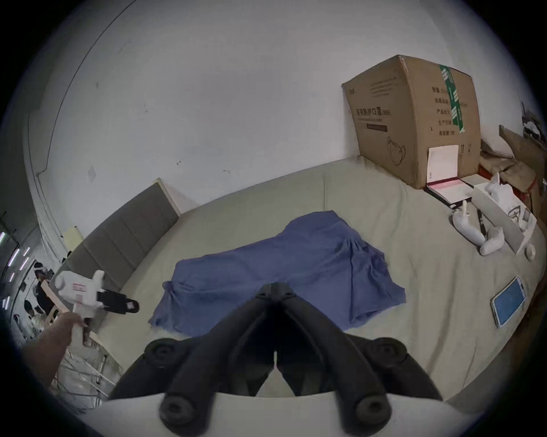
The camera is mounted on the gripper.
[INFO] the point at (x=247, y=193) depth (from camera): 100.3 cm.
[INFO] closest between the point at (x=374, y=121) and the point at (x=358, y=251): The point at (x=358, y=251).
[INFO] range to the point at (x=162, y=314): 37.2 cm.
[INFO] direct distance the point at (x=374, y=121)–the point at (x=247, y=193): 83.5 cm.
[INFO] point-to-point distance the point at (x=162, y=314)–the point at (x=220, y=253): 29.8 cm.
